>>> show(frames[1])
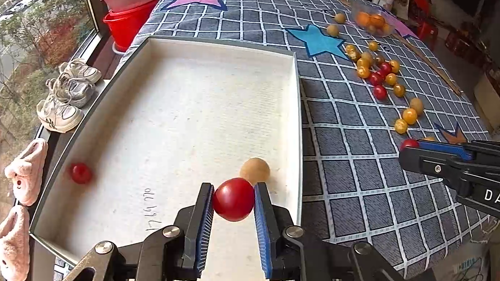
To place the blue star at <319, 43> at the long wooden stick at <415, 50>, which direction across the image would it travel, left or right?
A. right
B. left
A. right
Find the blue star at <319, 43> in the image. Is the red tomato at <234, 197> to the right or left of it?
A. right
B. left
B. left
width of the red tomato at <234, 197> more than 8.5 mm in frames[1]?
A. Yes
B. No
A. Yes
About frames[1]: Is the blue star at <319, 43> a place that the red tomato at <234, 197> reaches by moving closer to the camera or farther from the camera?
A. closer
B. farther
B. farther
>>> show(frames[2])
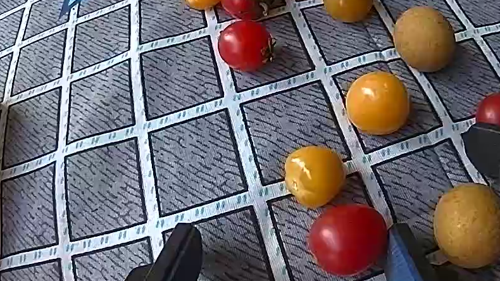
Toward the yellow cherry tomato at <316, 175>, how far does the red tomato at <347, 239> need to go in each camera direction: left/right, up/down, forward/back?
left by 8 mm, then up by 17 mm, then forward by 14 mm
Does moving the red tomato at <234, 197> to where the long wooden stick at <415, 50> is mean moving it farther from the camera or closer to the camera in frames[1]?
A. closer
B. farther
B. farther
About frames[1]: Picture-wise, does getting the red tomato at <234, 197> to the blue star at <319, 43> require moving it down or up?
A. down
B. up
B. up
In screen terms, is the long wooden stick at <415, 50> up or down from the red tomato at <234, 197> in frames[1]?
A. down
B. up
B. up
